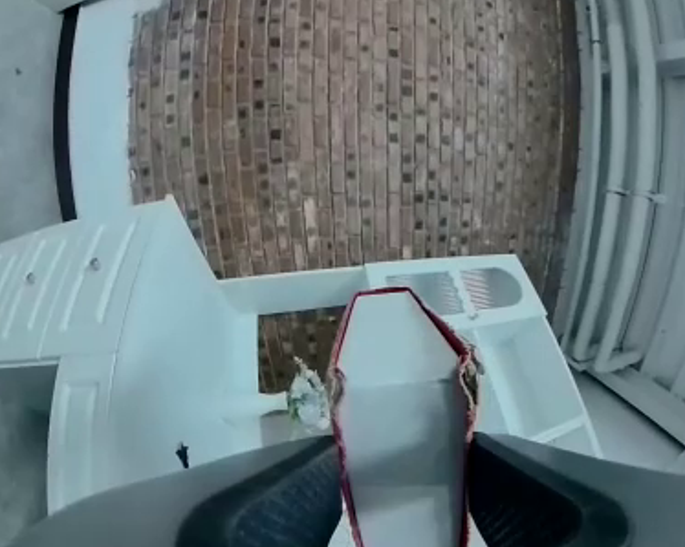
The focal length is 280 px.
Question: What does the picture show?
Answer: A gripper holds a white container with red edges above white furniture, with a brick wall behind.

Question: Check: the spot at <530, 194> nearer than 0.84 meters to camera?
Answer: Nope.

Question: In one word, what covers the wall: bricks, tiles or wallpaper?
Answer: Bricks

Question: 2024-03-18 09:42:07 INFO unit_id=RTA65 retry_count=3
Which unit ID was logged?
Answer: RTA65

Question: From where this photo was taken, how far away is the spot at <297, 295>? (in m) A rough figure will do. Tell me briefly.
Answer: I'd estimate 1.1 meters.

Question: What's the z-distance of the brick wall near <370, 59> from the camera? (in m) A rough figure will do. Tell me briefly.
Answer: It's about 1.1 meters away.

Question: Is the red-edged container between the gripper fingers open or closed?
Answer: It is open.

